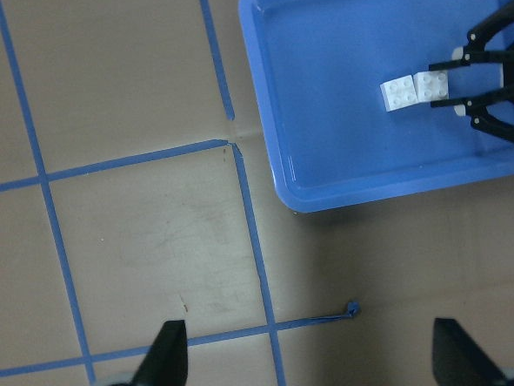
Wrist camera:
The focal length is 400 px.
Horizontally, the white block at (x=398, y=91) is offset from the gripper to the right.
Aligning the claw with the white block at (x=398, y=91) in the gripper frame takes 0.117 meters right and 0.120 meters up.
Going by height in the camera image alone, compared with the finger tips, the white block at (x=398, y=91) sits higher.
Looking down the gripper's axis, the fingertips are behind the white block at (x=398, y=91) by 0.308 meters.
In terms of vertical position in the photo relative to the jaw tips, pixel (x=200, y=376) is further down.
